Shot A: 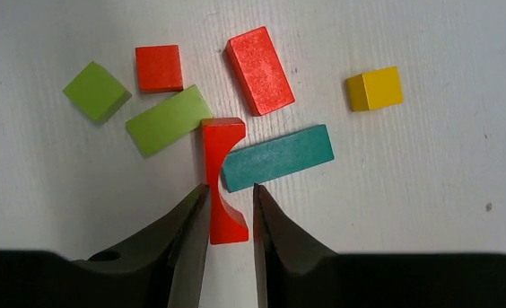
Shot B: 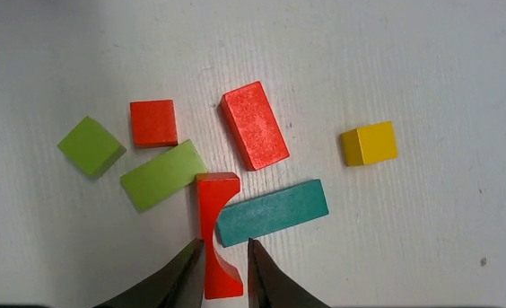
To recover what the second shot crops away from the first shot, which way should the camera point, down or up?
down
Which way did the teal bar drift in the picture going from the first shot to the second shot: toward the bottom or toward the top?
toward the bottom
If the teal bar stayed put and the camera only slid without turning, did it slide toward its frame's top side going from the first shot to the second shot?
yes
